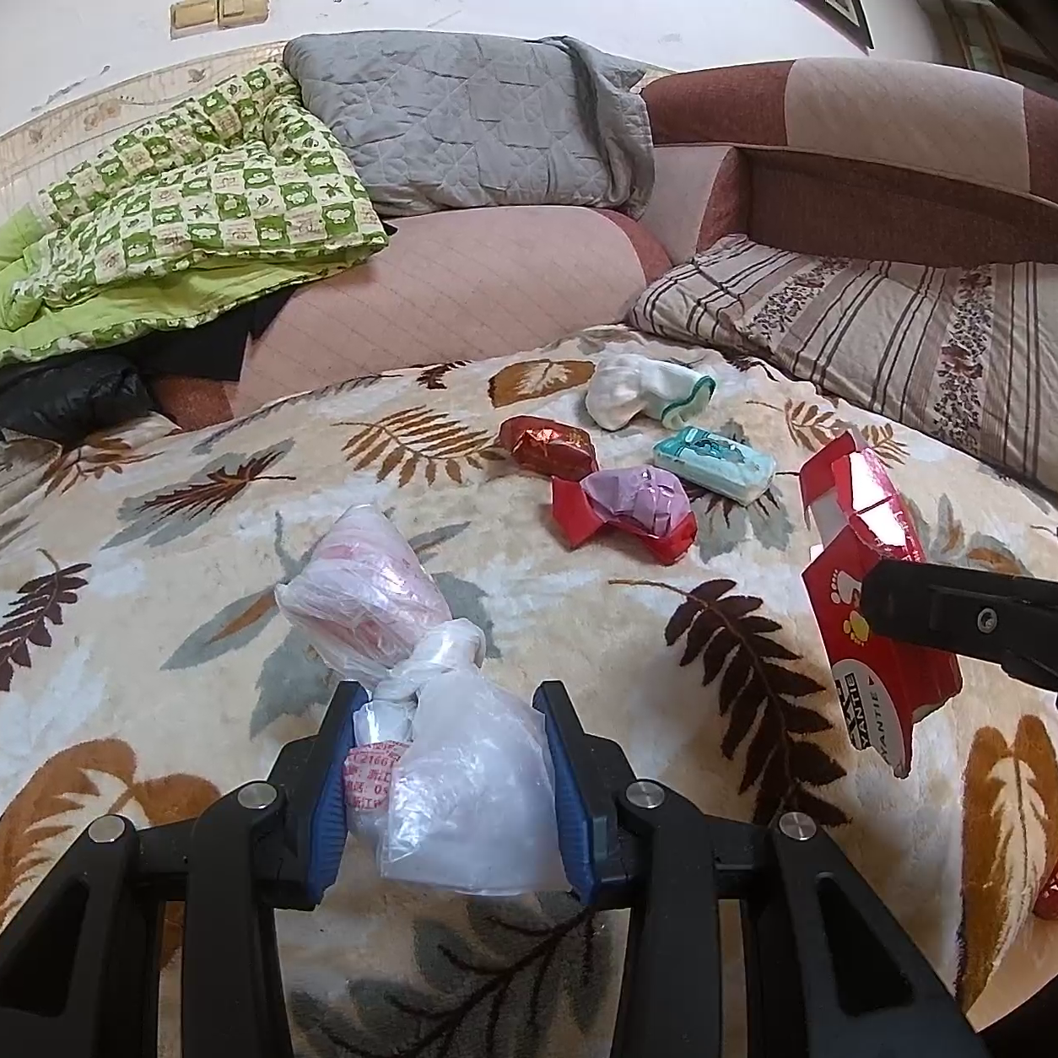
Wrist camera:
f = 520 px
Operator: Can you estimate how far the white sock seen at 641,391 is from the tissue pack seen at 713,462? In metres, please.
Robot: Approx. 0.101 metres.
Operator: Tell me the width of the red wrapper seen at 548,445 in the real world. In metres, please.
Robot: Approx. 0.036 metres.
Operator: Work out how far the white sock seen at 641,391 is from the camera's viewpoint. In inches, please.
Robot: Approx. 14.6 inches.
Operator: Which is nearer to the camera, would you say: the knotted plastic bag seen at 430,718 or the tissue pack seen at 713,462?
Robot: The knotted plastic bag.
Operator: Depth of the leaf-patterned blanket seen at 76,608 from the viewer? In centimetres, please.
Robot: Approx. 25.2 centimetres.
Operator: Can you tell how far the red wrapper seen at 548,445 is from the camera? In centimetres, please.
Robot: Approx. 31.8 centimetres.
